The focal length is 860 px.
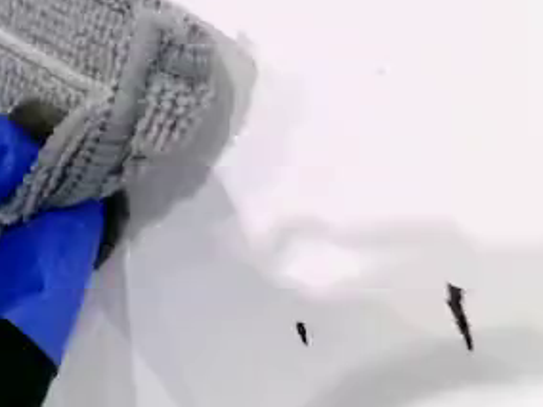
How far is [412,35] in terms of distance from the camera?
15.1 centimetres

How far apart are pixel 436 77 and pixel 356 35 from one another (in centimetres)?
1.5

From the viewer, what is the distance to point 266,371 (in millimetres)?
162

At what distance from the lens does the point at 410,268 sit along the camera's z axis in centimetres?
15.4

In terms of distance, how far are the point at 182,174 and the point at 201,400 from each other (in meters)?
0.042

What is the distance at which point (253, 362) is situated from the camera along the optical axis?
0.162 metres

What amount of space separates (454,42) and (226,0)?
0.135 ft

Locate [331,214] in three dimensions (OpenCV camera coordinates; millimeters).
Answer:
(10, 2, 156)

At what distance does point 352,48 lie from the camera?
153mm

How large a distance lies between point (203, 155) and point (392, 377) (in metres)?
0.050

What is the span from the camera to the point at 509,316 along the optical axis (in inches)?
5.90

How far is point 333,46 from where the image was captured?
15.4cm

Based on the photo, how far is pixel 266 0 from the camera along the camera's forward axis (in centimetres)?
15.6

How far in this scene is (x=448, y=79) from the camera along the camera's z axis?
0.490ft

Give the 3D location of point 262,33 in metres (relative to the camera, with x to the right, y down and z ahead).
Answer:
(-0.001, -0.031, 0.157)

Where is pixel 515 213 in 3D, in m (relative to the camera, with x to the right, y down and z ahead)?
(0.039, 0.001, 0.148)
